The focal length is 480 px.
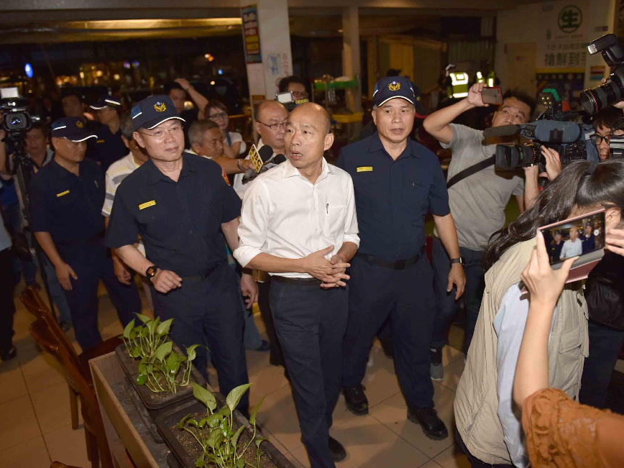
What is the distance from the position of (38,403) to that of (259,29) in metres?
4.54

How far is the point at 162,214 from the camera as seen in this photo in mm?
2307

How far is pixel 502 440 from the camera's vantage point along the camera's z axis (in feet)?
4.74

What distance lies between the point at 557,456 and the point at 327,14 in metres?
11.3

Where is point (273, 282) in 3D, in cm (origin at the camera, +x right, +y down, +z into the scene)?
(-18, 22, 220)

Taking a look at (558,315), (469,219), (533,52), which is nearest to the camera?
(558,315)

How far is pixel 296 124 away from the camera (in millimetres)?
2072

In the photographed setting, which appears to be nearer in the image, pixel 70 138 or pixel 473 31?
pixel 70 138

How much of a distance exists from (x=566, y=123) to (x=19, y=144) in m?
3.83

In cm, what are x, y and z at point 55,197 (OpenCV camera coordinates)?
(-167, -24, 317)

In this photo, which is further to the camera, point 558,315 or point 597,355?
point 597,355

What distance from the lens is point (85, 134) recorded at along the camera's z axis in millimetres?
3254

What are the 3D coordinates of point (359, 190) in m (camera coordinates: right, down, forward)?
(0.24, -0.22, 2.44)

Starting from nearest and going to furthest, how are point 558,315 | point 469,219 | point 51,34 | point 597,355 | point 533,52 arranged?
point 558,315, point 597,355, point 469,219, point 51,34, point 533,52

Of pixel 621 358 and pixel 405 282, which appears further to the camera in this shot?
pixel 621 358

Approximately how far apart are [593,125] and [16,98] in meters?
4.17

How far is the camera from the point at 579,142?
2335 mm

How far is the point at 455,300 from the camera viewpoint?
2910 millimetres

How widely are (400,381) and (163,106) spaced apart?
1.91 m

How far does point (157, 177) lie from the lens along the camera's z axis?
7.60 ft

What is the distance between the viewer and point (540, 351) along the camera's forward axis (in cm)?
107

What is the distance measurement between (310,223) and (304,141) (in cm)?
36

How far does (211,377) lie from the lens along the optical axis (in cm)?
338
